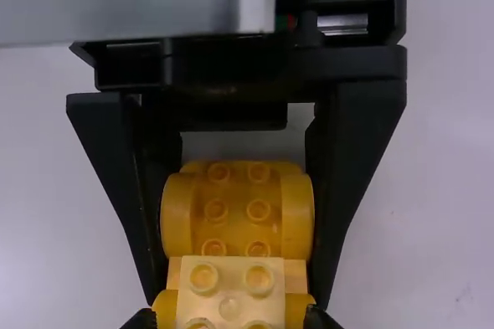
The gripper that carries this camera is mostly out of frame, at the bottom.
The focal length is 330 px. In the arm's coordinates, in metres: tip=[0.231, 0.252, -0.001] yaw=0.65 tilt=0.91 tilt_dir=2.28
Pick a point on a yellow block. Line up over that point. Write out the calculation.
Yellow block: at (223, 208)
Where the gripper would land: (229, 325)
Error right in the image ≈ -0.001 m
Error up in the image ≈ 0.035 m
Image right, in the arm's axes = (cos(yaw), sin(yaw)) = (cos(0.65), sin(0.65)) = (0.796, 0.605)
Image up, in the arm's axes = (-sin(yaw), cos(yaw)) = (-0.605, 0.796)
Move = error right × image right + error up × image up = -0.001 × (0.796, 0.605) + 0.035 × (-0.605, 0.796) = (-0.022, 0.027) m
New position = tip + move = (0.231, 0.252) + (-0.022, 0.027) = (0.209, 0.279) m
Length of the move = √((-0.022)² + 0.027²) = 0.035 m
Lined up before moving (within 0.02 m)? 0.035 ≥ 0.02, so no
